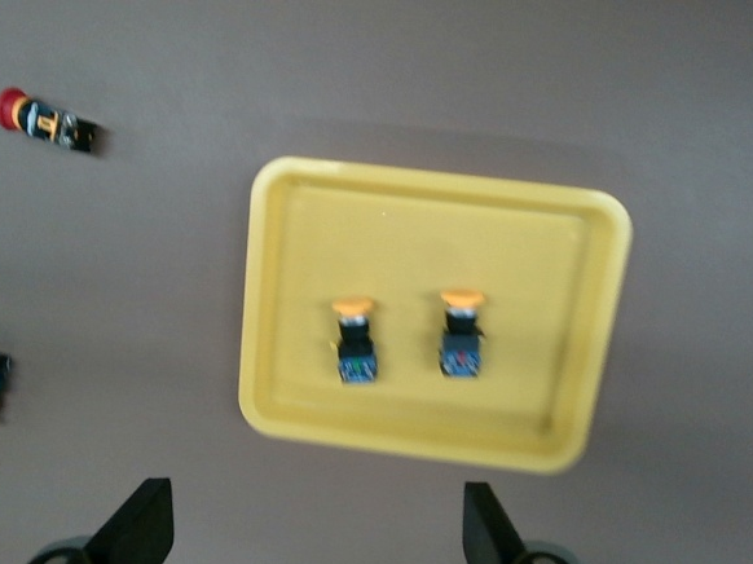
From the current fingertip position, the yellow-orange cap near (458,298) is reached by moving one hundred eight millimetres to the right, thirty-eight millimetres up and three hundred four millimetres forward.
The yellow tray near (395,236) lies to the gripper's right.
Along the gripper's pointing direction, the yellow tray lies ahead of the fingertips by three hundred twenty-one millimetres.
